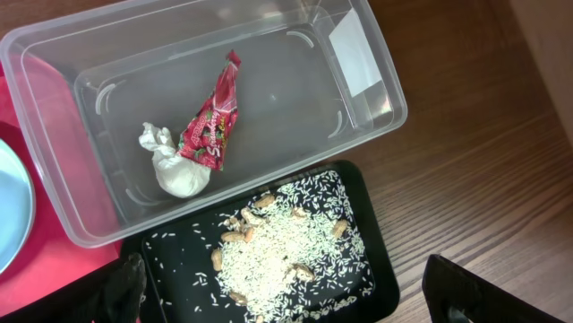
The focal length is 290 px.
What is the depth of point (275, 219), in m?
0.346
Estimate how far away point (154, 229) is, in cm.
32.0
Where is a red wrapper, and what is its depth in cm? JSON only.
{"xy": [213, 121], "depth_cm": 31.8}
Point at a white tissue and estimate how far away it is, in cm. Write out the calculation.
Pixel: (175, 166)
Endpoints: (140, 136), (200, 191)
Span in pixels = √((200 - 140)² + (191 - 136)²) = 81 px
Physical span ≈ 8.6 cm
Distance from the camera = focal length · physical span / span in pixels = 290 · 8.6 / 81 = 30.8 cm
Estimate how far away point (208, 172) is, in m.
0.313
